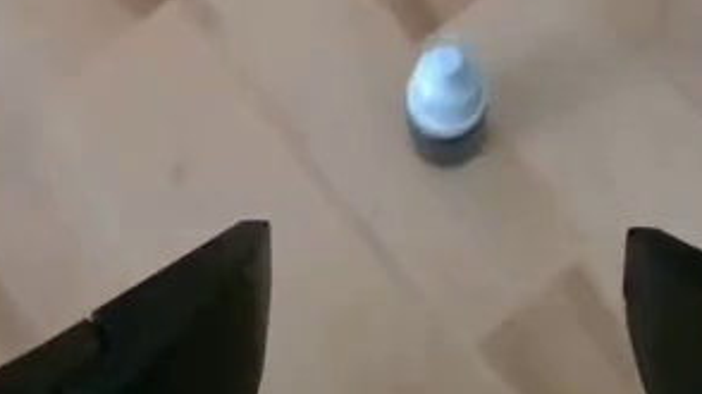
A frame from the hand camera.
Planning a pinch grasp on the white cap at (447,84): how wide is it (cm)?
1.7 cm
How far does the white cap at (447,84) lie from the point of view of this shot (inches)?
6.3 in
